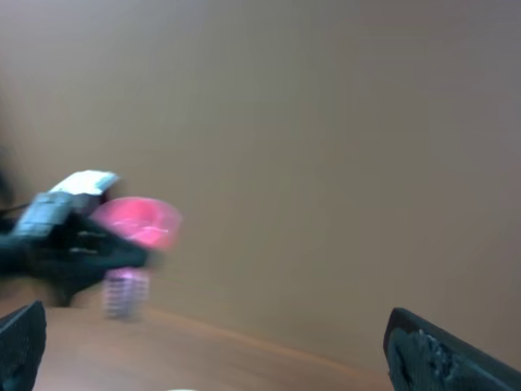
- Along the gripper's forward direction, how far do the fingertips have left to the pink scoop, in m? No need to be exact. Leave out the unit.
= 0.28
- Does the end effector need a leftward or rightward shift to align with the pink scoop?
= left
